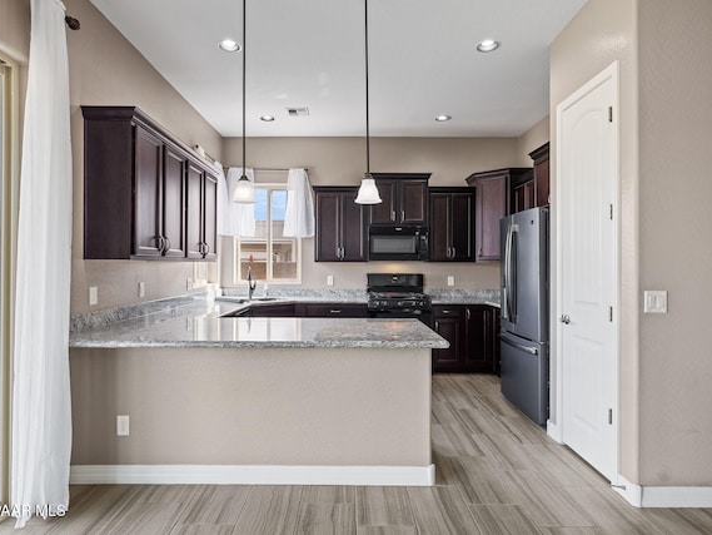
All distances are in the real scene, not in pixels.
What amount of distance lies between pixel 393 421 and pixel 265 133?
13.7 ft

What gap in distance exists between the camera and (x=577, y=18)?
299 cm

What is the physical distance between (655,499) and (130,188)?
3.33m

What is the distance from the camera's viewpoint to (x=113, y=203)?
2609mm

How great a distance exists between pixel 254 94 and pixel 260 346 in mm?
2848

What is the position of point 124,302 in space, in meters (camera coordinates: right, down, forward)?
(-1.70, 0.26, 3.25)

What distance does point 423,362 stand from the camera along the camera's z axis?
2.55 meters

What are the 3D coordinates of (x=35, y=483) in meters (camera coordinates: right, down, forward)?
(-1.55, 1.04, 2.13)

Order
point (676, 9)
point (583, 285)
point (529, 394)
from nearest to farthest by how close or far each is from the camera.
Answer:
point (676, 9), point (583, 285), point (529, 394)

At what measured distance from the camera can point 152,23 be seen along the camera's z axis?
302 centimetres

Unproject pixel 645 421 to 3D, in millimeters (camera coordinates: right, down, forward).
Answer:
(1501, 801, 2390)

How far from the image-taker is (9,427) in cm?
223

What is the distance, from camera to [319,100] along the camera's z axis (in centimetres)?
448

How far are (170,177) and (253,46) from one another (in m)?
1.18

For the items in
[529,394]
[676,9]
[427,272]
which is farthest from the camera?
[427,272]

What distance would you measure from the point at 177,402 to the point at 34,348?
2.52ft

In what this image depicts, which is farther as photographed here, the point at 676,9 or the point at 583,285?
the point at 583,285

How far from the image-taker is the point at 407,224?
5.42m

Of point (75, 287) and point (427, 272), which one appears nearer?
point (75, 287)

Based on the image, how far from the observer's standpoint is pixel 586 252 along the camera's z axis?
2.88m

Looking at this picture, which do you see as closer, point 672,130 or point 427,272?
point 672,130

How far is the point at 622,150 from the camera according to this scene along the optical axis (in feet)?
8.18

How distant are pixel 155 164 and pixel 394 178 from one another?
121 inches
